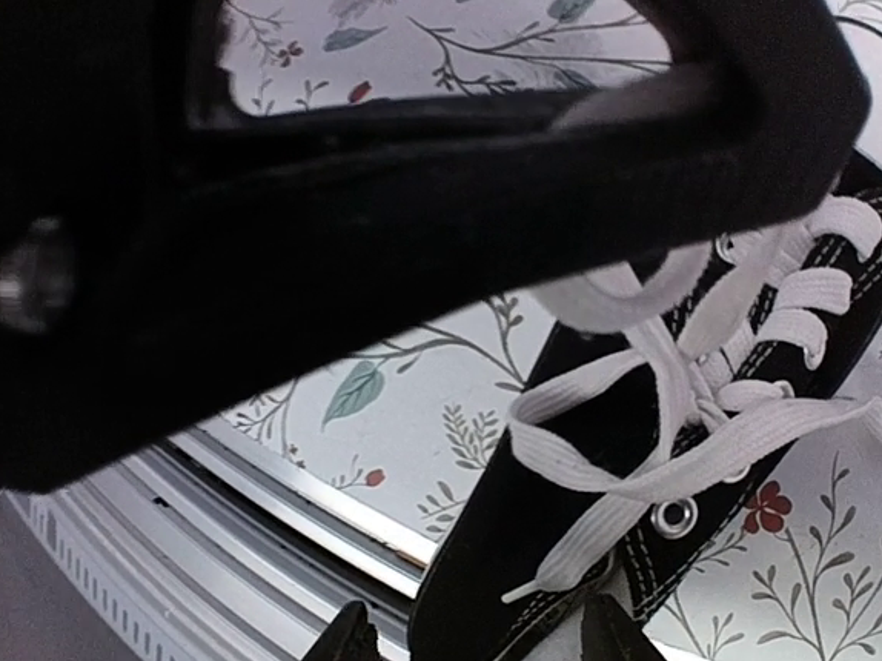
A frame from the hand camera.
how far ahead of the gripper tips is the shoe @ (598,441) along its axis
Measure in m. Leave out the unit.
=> 0.044
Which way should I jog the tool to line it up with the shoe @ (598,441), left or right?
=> right
